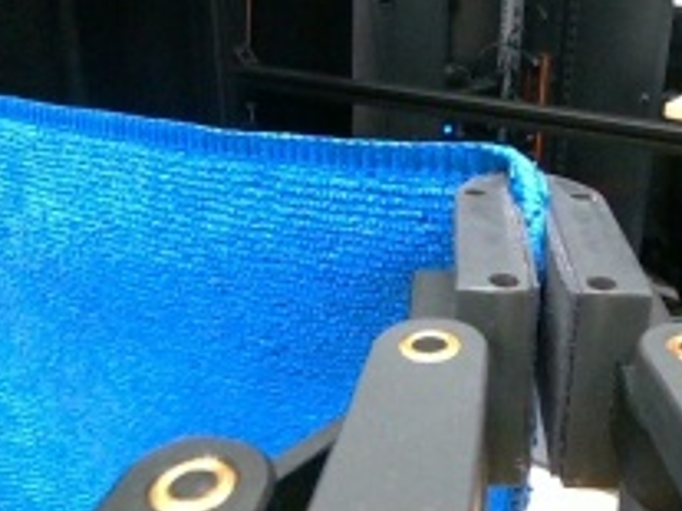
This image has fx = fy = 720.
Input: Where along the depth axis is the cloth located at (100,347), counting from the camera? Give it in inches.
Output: 8.4 in.
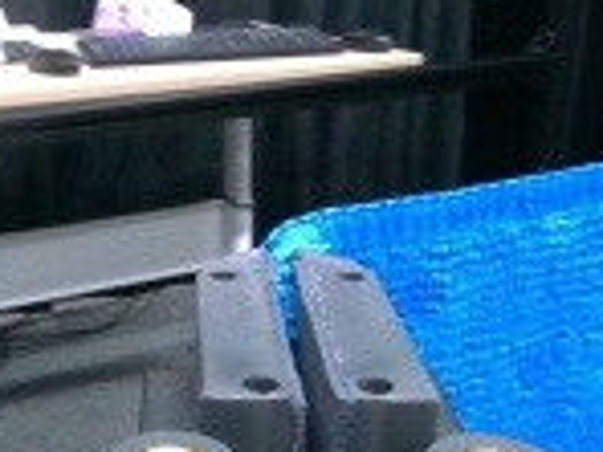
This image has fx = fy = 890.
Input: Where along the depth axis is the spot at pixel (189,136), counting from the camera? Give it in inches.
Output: 81.8 in.
